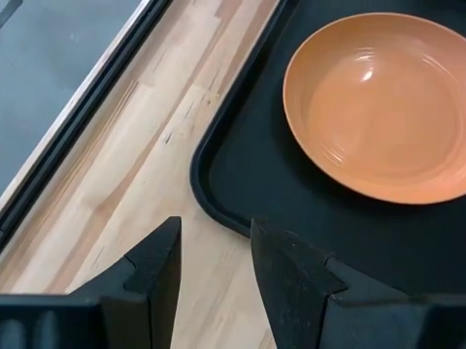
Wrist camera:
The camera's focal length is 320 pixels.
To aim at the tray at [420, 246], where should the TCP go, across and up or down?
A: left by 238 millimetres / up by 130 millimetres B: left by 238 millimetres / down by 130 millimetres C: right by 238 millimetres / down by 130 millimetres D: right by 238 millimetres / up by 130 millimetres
C
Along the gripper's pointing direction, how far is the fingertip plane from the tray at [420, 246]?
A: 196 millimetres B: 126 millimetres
A
